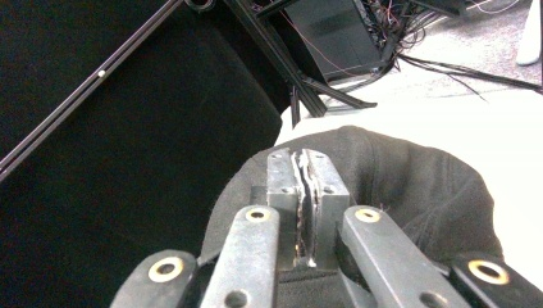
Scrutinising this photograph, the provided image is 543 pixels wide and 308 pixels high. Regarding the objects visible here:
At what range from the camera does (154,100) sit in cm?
118.2

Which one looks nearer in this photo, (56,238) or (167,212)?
(56,238)

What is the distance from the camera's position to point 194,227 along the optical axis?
1319mm

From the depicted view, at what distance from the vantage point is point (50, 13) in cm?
93.2

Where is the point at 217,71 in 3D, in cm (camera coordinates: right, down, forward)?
(-27.3, -41.7, 141.0)

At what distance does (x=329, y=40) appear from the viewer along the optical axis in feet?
5.51

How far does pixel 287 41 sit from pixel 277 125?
1.605 feet

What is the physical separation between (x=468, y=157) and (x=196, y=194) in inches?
44.76

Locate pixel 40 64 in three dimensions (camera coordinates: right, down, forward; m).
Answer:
(-0.761, -0.293, 0.912)

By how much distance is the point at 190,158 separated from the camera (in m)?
1.31

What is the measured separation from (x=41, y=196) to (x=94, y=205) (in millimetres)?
161

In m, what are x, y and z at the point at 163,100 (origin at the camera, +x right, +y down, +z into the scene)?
(-0.470, -0.231, 1.212)

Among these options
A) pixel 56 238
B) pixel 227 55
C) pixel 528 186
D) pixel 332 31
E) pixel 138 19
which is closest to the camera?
pixel 528 186

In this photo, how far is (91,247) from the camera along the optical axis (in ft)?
3.38

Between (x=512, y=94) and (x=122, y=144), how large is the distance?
1.60m

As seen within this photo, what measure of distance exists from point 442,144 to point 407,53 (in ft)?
4.96

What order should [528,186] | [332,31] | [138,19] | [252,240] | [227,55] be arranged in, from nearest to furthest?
[252,240] → [528,186] → [138,19] → [227,55] → [332,31]

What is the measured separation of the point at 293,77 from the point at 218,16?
0.53 metres

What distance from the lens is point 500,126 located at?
1.379ft

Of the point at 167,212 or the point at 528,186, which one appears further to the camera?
the point at 167,212

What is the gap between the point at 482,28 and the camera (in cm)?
146.9

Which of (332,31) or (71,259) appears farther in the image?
(332,31)

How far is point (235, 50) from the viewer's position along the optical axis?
1.49m
